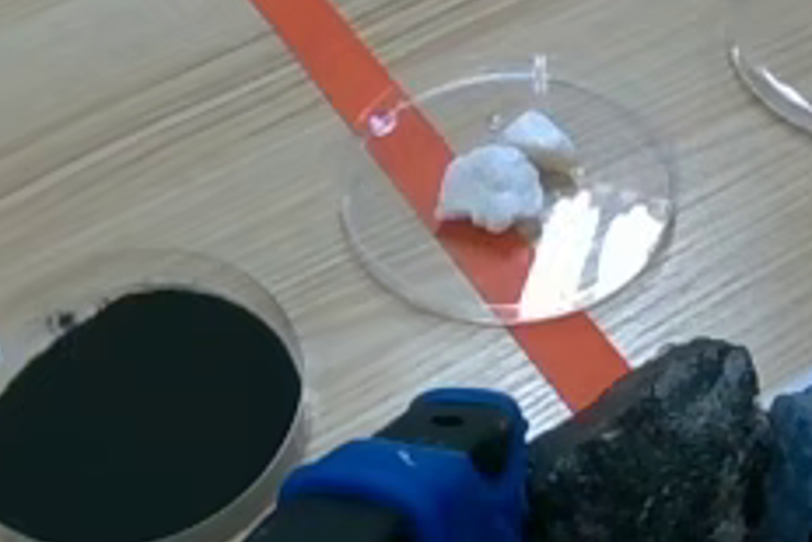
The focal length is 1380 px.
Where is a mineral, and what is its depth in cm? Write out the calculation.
Pixel: (656, 480)
Endpoints: (530, 490), (760, 508)
Span in pixels = √((760 - 530)² + (508 - 490)²) = 231 px
Physical span ≈ 2.4 cm
Depth = focal length · physical span / span in pixels = 1380 · 2.4 / 231 = 14.3 cm
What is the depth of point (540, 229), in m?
0.361
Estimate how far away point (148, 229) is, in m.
0.368
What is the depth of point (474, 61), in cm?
39.7
